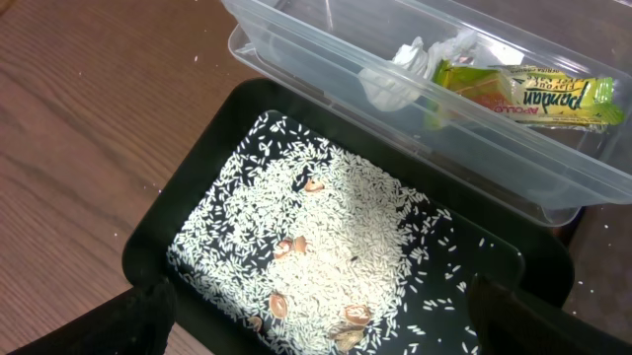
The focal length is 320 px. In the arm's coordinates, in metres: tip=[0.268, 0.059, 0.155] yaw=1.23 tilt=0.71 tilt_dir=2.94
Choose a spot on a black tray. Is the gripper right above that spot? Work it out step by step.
Black tray: pixel (260, 97)
Going straight down, the gripper lands at: (339, 271)
Error right in the picture ≈ -0.065 m
Error up in the picture ≈ 0.142 m
Picture right, in the arm's axes = (cos(yaw), sin(yaw)) = (cos(1.23), sin(1.23)) = (0.334, 0.942)
Picture up, in the arm's axes = (-sin(yaw), cos(yaw)) = (-0.942, 0.334)
Move = error right × picture right + error up × picture up = -0.065 × (0.334, 0.942) + 0.142 × (-0.942, 0.334) = (-0.155, -0.014) m
Goal = tip + move = (0.268, 0.059) + (-0.155, -0.014) = (0.113, 0.045) m
Length of the move = √((-0.155)² + (-0.014)²) = 0.156 m
Lined up (within 0.02 m)? 0.156 ≥ 0.02, so no
